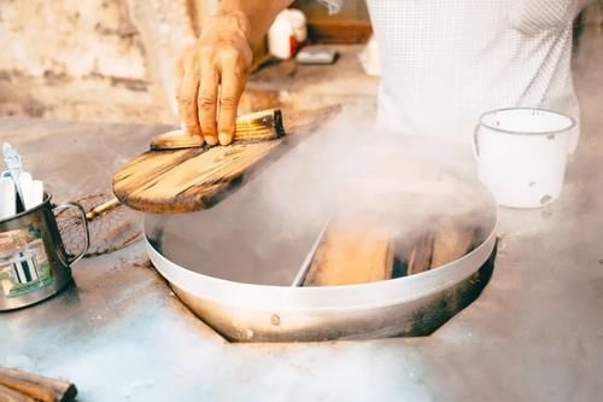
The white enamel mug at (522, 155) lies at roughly 112 cm from the camera.
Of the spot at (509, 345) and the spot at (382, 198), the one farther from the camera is the spot at (382, 198).
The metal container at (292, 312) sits 95 cm from the camera.
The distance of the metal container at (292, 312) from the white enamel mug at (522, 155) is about 38 cm.
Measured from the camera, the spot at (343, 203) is 115 cm away.
